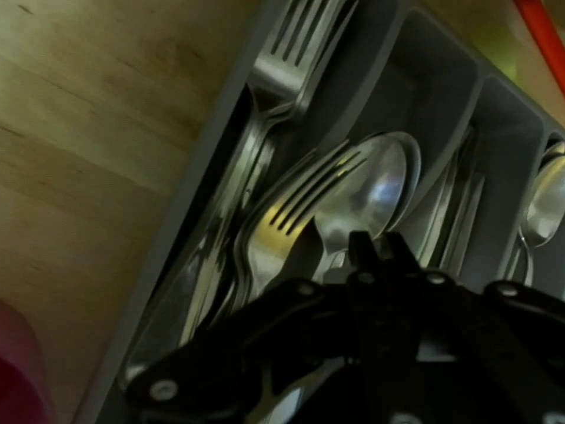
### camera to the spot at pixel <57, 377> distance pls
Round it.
About 19 centimetres

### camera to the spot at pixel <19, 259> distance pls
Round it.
About 18 centimetres

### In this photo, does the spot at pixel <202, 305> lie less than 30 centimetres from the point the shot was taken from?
Yep

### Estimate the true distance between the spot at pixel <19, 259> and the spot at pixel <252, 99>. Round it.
About 12 centimetres

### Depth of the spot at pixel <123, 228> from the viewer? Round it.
About 20 centimetres

